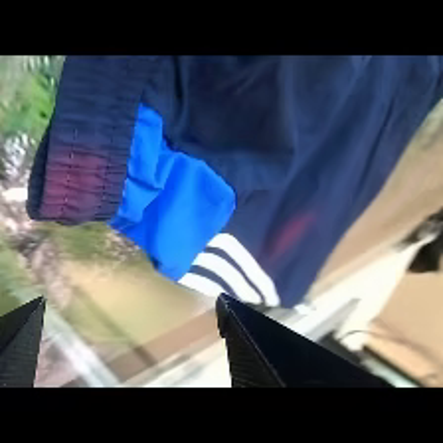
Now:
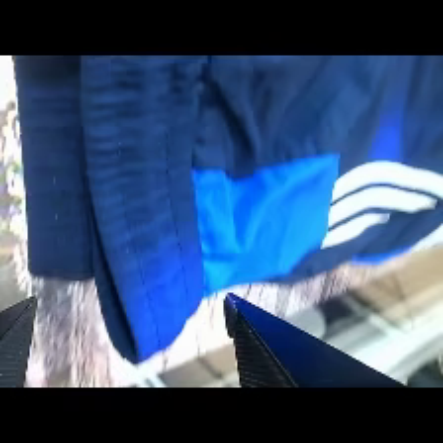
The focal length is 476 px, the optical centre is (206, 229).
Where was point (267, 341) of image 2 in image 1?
on the gripper
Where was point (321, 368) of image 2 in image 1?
on the gripper
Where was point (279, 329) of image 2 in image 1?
on the gripper
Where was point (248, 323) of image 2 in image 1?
on the gripper
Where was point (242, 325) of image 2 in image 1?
on the gripper
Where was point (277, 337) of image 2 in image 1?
on the gripper
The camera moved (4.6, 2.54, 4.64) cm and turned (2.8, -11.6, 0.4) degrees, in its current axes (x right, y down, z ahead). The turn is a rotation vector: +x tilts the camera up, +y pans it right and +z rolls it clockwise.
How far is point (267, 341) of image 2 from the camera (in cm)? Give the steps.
Match in image 1: it moves with the camera, so can't triangulate
Depth by eye ≈ 12.8 cm
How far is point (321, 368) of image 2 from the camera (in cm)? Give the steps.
Match in image 1: it moves with the camera, so can't triangulate
Depth by eye ≈ 10.9 cm
